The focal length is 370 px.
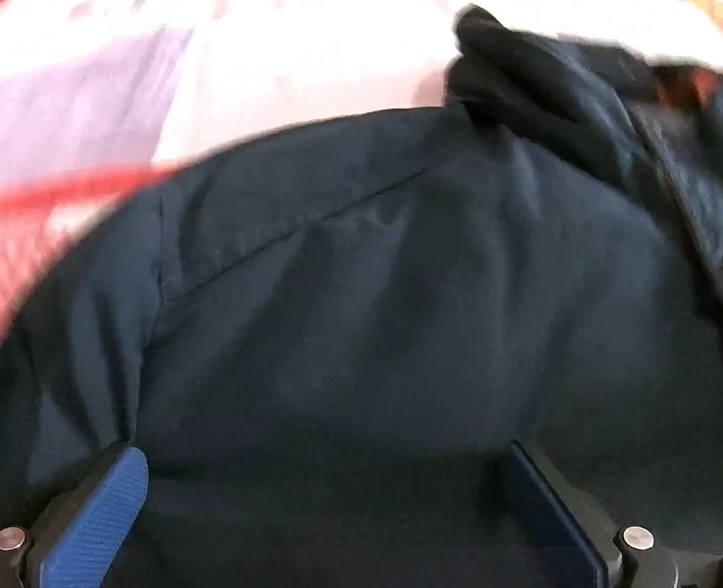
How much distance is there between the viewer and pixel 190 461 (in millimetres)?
98

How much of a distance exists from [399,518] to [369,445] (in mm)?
24

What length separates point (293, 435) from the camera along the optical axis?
0.103 metres

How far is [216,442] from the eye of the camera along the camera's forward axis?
0.326 ft

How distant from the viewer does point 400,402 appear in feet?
0.351

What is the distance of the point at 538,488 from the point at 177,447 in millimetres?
102

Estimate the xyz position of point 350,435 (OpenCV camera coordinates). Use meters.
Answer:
(-0.002, 0.040, 0.104)

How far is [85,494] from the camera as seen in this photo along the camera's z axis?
0.064 metres

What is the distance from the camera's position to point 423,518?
0.315 feet

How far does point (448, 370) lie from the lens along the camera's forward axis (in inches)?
4.39

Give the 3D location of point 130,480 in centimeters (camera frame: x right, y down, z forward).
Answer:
(-6.2, 5.2, 8.3)

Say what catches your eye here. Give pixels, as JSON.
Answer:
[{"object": "navy jacket", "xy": [353, 295]}]

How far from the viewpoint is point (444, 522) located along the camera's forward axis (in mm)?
95

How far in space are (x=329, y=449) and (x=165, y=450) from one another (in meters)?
0.049
